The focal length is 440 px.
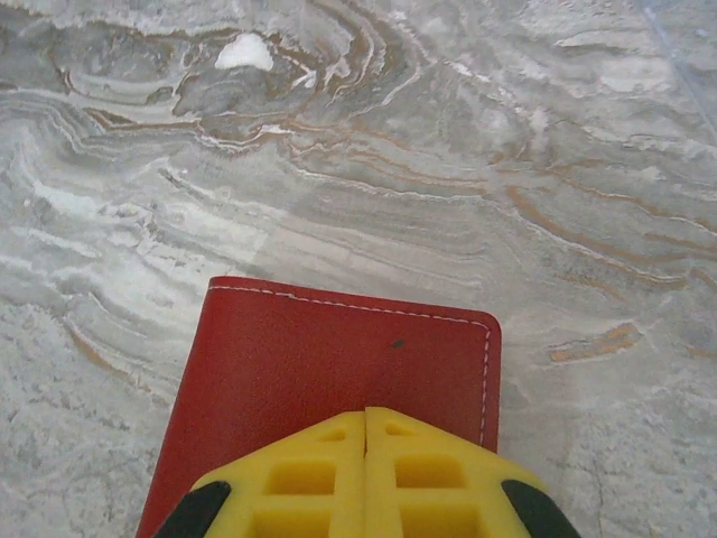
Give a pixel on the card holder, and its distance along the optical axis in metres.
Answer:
(337, 359), 0.098 metres

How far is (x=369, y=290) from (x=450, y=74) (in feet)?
0.246

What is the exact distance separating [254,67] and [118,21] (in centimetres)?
5.7

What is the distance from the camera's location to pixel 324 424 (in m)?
0.084

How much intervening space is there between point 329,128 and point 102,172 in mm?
70

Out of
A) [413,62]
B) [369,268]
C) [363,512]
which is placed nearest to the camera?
[363,512]

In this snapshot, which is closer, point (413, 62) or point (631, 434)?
point (631, 434)

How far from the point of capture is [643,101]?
0.421ft

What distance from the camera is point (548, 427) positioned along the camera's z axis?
0.099 m

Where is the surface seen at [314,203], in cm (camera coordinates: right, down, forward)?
(-1.3, -1.9, 12.3)

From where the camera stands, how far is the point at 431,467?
72 millimetres

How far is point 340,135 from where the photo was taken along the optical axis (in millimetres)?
131

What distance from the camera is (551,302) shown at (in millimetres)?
109

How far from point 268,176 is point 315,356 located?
57mm

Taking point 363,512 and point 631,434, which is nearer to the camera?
point 363,512

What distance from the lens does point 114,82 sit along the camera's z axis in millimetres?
143

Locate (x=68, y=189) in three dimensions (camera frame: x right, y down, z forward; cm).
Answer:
(-8.7, -2.4, 12.9)

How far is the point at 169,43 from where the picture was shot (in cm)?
14.8
